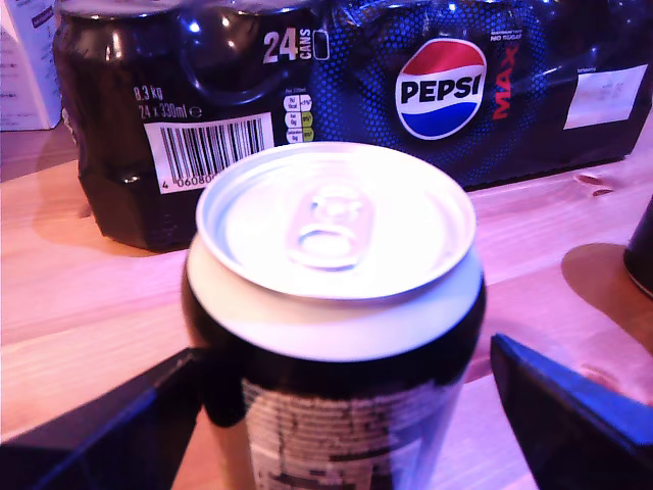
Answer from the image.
Between the spot at <185, 169> and the spot at <191, 472>, the object deeper in the scene is the spot at <185, 169>.
The vector from the spot at <612, 134> to the spot at <191, 472> has a length of 35 centimetres.
From the viewpoint of this photo, the spot at <187, 131> is 22 centimetres away.
Along the optical axis, the spot at <612, 134> is offset behind the spot at <102, 193> by 10 centimetres.
The photo places the spot at <571, 307> at a depth of 23 centimetres.
The spot at <490, 49> appears at a camera distance of 26 centimetres.
